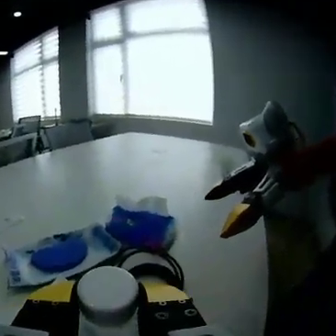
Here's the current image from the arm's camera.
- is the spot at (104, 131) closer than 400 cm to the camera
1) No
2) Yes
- 2)
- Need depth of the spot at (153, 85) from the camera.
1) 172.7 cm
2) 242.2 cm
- 2)
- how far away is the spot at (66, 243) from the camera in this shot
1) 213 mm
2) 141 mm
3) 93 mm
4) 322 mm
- 4)
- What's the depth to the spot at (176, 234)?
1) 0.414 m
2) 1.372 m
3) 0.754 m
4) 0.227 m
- 1)
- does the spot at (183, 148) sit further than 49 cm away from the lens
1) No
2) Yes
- 2)
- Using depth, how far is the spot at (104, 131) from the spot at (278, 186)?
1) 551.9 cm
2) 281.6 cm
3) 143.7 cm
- 2)
